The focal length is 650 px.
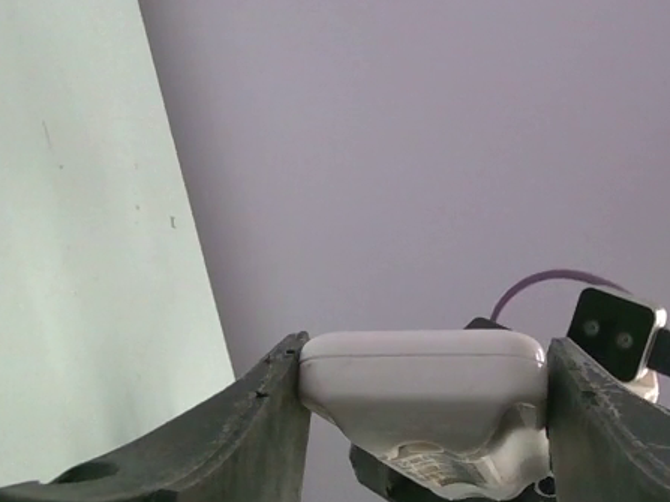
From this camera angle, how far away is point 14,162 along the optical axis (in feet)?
1.93

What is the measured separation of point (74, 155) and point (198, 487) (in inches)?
25.52

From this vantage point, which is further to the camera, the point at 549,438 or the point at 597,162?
the point at 597,162

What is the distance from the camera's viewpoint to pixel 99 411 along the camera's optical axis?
23.58 inches

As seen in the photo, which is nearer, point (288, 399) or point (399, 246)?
point (288, 399)

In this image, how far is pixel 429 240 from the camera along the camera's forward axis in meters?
0.85

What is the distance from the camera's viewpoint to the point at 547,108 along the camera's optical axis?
813 mm

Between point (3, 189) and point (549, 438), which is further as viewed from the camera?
point (3, 189)

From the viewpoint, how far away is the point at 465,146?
2.753 ft

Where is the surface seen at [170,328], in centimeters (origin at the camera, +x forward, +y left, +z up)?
(74.6, 17.7, -8.7)

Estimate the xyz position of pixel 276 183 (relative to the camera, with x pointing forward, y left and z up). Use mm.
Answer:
(901, 74, 91)

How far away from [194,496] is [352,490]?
2.798 ft

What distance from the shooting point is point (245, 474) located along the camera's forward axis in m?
0.09

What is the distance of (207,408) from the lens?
0.353 feet

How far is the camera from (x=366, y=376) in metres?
0.13

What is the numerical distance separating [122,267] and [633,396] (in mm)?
646

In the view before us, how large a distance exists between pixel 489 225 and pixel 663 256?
0.750 ft
